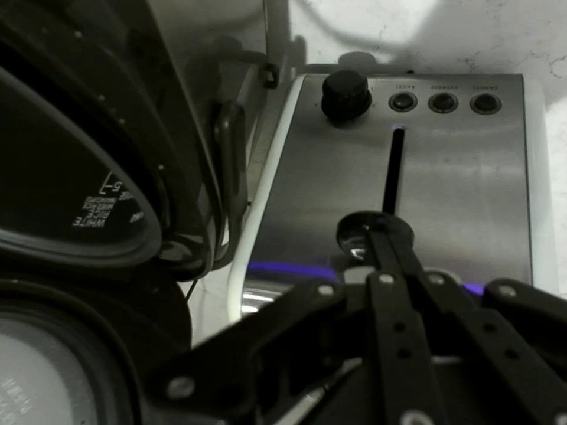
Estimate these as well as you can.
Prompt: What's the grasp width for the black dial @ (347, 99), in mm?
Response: Around 28 mm across.

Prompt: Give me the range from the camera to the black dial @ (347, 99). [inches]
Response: Somewhere near 9.7 in.

